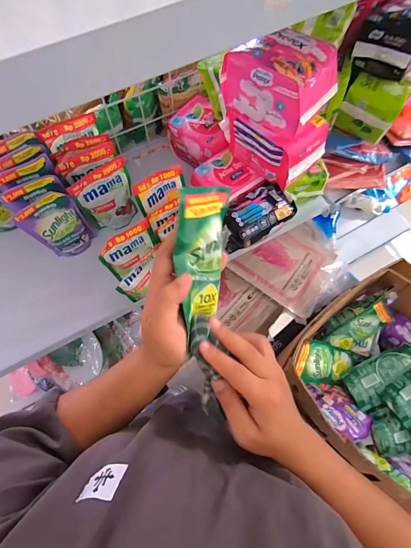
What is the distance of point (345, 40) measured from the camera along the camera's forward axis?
493mm

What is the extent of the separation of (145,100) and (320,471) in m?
0.625

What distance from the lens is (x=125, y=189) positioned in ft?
1.622

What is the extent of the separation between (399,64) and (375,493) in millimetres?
584

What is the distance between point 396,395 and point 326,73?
0.561 m

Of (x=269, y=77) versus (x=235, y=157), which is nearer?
(x=269, y=77)

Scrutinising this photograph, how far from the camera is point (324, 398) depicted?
60.4 centimetres

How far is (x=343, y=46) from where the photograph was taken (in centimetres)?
49.6

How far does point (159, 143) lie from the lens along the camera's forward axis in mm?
637

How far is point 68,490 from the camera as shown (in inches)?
8.51

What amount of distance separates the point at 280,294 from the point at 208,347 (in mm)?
568

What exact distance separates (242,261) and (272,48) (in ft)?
1.731

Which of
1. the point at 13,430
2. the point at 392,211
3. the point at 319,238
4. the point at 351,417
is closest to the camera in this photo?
the point at 13,430

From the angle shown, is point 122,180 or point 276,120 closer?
point 276,120

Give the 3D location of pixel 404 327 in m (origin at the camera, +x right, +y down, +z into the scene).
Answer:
(0.426, 0.115, 0.625)

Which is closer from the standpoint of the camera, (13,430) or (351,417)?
(13,430)

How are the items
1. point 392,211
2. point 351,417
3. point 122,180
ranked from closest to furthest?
1. point 122,180
2. point 351,417
3. point 392,211

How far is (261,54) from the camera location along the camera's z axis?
372 millimetres

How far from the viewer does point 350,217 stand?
1030 millimetres

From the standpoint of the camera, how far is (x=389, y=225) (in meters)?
1.434

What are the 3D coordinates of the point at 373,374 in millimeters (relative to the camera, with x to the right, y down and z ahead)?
(335, 201, 583)

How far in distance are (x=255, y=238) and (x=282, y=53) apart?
24.8 cm

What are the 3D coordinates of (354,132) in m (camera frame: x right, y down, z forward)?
(0.274, -0.261, 0.537)
